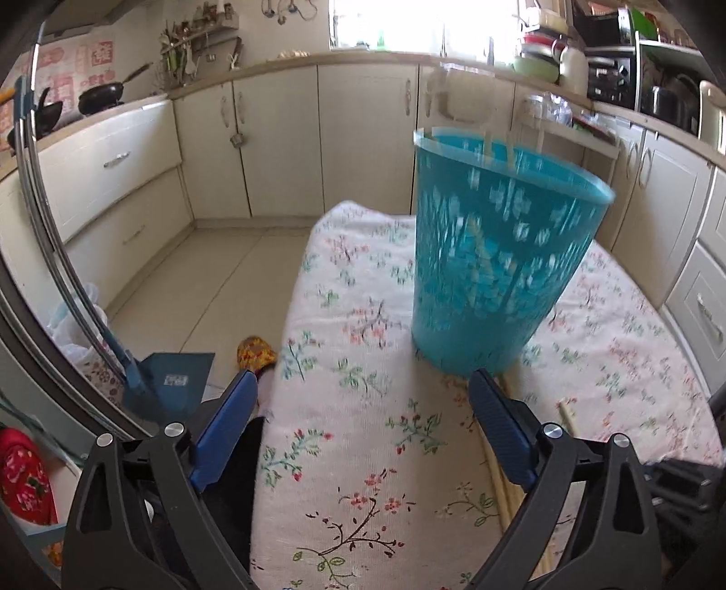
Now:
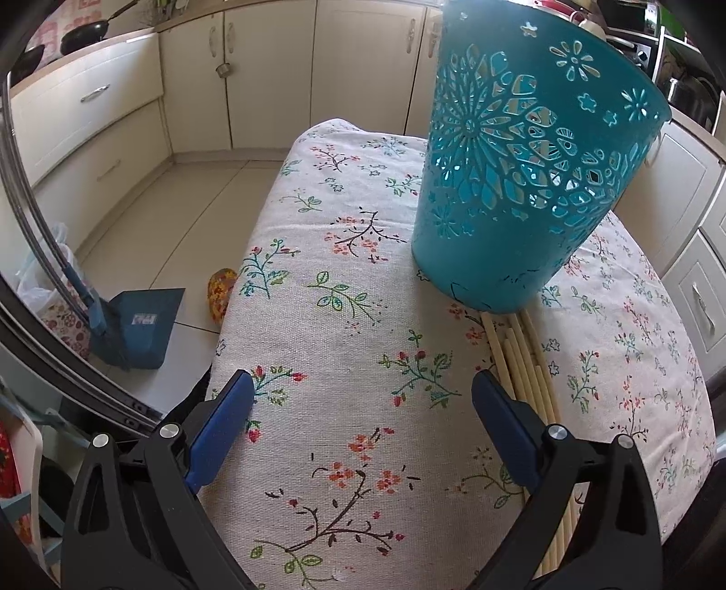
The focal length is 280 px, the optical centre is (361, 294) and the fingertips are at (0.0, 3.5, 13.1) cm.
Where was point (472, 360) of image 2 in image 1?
[457, 418]
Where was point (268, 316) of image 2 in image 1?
[304, 393]
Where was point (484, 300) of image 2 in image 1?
[468, 370]
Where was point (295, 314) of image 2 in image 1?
[324, 391]
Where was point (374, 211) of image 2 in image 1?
[381, 301]
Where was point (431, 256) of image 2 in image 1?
[424, 341]
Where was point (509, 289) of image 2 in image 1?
[486, 361]
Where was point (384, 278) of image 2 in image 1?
[389, 360]
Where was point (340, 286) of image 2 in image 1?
[356, 368]
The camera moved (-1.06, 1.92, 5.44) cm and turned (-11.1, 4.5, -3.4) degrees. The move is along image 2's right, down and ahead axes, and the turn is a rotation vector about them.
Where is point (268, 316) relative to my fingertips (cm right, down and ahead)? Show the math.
Same point in image 1: (304, 393)
Lens distortion: too large to triangulate
Depth by eye ≈ 14.0 cm
Right of the camera ≈ -4.9 cm
Down from the camera ≈ 1.1 cm
Offset = (right, down, depth) − fingertips = (-4.9, 1.1, 14.0) − (0.0, 3.5, 13.1) = (-4.9, -2.4, 0.9) cm
Would the fingertips close on that exact spot? no
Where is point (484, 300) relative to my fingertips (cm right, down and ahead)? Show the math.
Same point in image 1: (468, 370)
Lens distortion: small
Corrected for the turn = (468, 370) rotated by (11.1, -4.5, 3.4) degrees = (437, 318)
Shift in x = 437 − 484 = -47 px
Pixels from centre = 437 − 361 = 76 px
Depth = (focal length × move right − pixels from centre × move ahead) ÷ shift = (280 × (-1.06) − 76 × 5.44) ÷ (-47) = (-296.8 − 413.44) ÷ (-47) = -710.24 ÷ (-47) = 15.1 cm
Right of the camera ≈ 7.1 cm
Down from the camera ≈ 0.4 cm
Offset = (right, down, depth) − fingertips = (7.1, 0.4, 15.1) − (0.0, 3.5, 13.1) = (7.1, -3.1, 2.0) cm
Would the fingertips close on that exact spot? no
